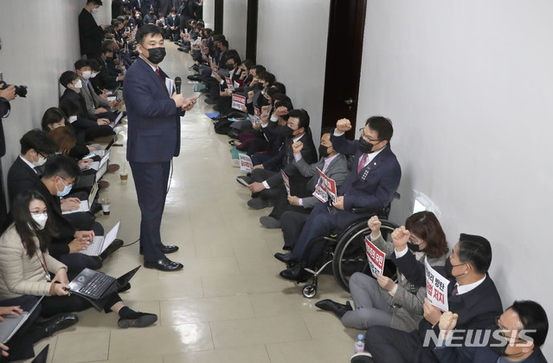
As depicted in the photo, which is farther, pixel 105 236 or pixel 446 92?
pixel 105 236

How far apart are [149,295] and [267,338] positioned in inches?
38.2

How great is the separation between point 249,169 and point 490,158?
337 centimetres

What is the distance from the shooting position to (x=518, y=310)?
2547mm

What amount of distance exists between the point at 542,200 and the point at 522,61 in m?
0.73

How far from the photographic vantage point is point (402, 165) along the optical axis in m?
4.38

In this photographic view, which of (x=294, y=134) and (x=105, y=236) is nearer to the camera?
(x=105, y=236)

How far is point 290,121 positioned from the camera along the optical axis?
5.20m

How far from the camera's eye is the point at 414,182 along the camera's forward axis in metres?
4.18

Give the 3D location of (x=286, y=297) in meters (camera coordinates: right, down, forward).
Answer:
(0.08, 0.84, 4.12)

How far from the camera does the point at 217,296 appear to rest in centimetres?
409

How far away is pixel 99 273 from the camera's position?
3770mm

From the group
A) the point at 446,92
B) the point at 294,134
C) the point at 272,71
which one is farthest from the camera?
the point at 272,71

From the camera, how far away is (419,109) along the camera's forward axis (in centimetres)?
408

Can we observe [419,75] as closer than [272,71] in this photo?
Yes

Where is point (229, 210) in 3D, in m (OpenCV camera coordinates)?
(-0.46, 0.29, 5.61)

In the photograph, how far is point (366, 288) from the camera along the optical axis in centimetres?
370

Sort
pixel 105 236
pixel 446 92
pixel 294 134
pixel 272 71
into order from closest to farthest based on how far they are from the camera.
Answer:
pixel 446 92, pixel 105 236, pixel 294 134, pixel 272 71

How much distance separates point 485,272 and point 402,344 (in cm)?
61

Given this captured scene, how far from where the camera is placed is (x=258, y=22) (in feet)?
31.7

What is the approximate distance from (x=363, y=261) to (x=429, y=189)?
71 cm

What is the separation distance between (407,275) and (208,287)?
156 centimetres

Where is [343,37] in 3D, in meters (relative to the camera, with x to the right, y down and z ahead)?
(0.70, -1.50, 5.92)
